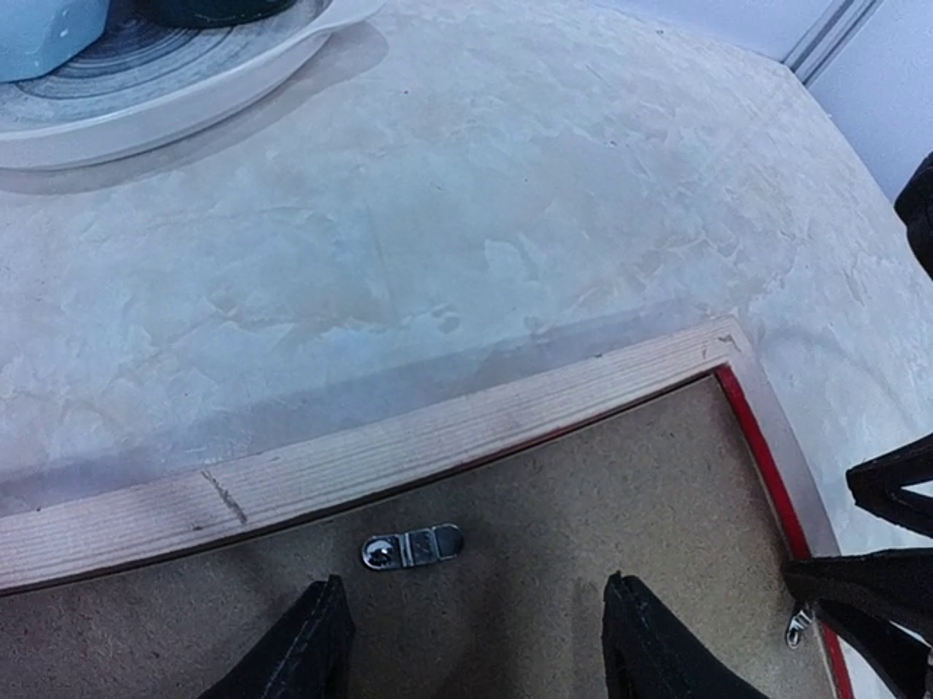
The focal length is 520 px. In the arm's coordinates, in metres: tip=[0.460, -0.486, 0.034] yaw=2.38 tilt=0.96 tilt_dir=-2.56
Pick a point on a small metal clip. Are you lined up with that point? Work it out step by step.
Small metal clip: pixel (419, 546)
Where the gripper would land if lowered vertically: (449, 604)
Gap right in the picture ≈ -0.007 m
Gap up in the picture ≈ 0.014 m
Picture right, in the arm's axes = (cos(yaw), sin(yaw)) = (cos(2.38), sin(2.38)) = (-0.724, 0.690)
Picture up, in the arm's axes = (-sin(yaw), cos(yaw)) = (-0.690, -0.724)
Move = gap right × picture right + gap up × picture up = -0.007 × (-0.724, 0.690) + 0.014 × (-0.690, -0.724) = (-0.005, -0.015) m
Goal = tip + move = (0.460, -0.486) + (-0.005, -0.015) = (0.455, -0.501) m
Distance to move = √((-0.005)² + (-0.015)²) = 0.016 m
Lined up (within 0.02 m)? 0.016 < 0.02, so yes
